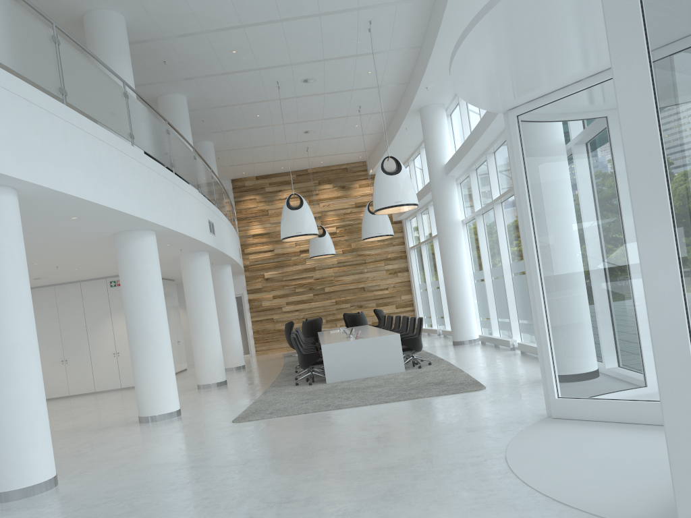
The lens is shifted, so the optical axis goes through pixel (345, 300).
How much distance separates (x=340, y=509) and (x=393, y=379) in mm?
6301

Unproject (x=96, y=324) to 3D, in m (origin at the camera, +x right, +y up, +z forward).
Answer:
(-6.73, -0.64, 16.19)

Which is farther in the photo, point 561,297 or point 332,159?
point 332,159

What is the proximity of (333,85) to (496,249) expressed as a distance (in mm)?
5543

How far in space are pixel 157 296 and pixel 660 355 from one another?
818cm

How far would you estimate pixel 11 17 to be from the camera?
20.4ft

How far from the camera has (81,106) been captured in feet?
24.4

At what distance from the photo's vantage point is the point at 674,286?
2.96 meters

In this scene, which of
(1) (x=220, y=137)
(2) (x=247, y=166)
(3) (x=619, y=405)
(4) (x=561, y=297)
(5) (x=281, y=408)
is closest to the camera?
(3) (x=619, y=405)

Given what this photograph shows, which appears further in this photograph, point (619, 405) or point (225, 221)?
point (225, 221)

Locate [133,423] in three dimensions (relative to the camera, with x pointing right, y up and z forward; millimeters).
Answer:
(-3466, -2006, 9773)

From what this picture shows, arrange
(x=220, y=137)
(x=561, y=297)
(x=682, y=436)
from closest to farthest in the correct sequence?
1. (x=682, y=436)
2. (x=561, y=297)
3. (x=220, y=137)

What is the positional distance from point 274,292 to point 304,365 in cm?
1137

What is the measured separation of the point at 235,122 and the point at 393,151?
5664mm

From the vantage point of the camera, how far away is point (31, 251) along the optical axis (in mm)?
10273

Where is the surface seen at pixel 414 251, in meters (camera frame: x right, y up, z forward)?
(2.58, 1.81, 22.28)

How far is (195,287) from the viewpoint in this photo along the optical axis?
13439 millimetres

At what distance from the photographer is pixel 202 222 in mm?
12360

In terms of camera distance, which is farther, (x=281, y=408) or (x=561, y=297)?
(x=281, y=408)

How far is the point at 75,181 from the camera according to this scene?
22.7 ft

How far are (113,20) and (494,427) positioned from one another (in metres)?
8.68

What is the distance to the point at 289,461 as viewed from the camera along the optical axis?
19.1ft

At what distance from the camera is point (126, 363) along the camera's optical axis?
16194mm
